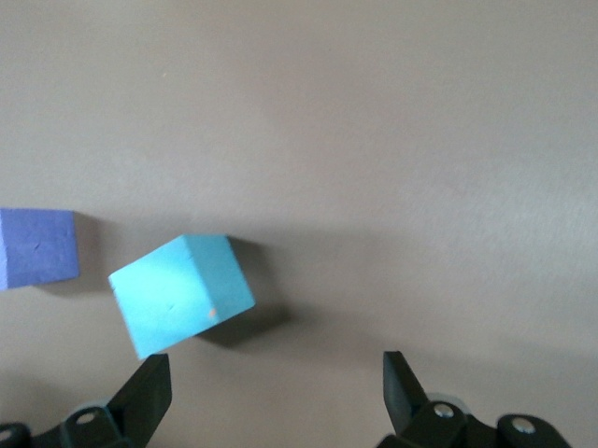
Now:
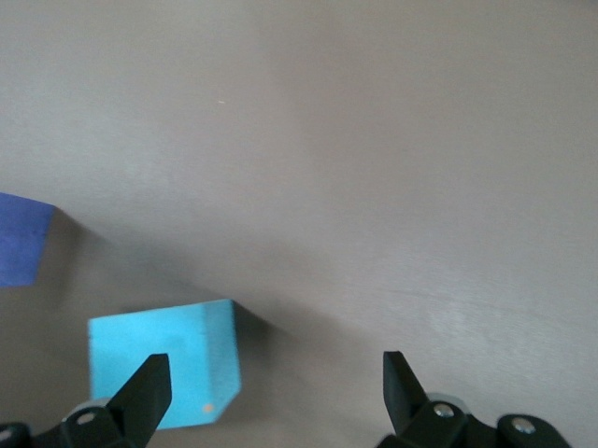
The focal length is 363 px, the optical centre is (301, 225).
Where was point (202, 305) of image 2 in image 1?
[183, 236]
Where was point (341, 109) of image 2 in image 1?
[263, 37]
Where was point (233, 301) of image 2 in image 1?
[227, 235]
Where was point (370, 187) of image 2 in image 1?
[309, 95]
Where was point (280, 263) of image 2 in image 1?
[255, 190]
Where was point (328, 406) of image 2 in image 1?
[332, 296]
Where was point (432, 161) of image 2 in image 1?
[357, 48]
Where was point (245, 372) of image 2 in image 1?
[256, 290]
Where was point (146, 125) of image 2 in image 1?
[115, 119]
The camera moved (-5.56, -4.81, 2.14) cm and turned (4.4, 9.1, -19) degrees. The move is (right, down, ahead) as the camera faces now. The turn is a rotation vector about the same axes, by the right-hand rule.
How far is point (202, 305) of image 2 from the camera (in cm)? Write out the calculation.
In image 1: (183, 236)
Lens distortion: small
With the camera's turn undone = (183, 236) rotated by (-4.4, -9.1, 19) degrees = (114, 213)
Disparity in y = 213 - 305 = -92 px
Pixels from centre = 213 - 225 = -12 px
Depth = (focal length · move down - pixels from centre · move ahead) / disparity = (363 · (-4.81) - (-12) · 2.14) / (-92) = (-1746.03 - (-25.68)) / (-92) = -1720.35 / (-92) = 18.7 cm
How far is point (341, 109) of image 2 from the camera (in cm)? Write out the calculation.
In image 1: (263, 37)
Lens distortion: small
With the camera's turn undone = (263, 37) rotated by (-4.4, -9.1, 19) degrees = (265, 57)
Disparity in x = 265 - 341 = -76 px
Pixels from centre = 265 - 301 = -36 px
Depth = (focal length · move right - pixels from centre · move ahead) / disparity = (363 · (-5.56) - (-36) · 2.14) / (-76) = (-2018.28 - (-77.04)) / (-76) = -1941.24 / (-76) = 25.5 cm
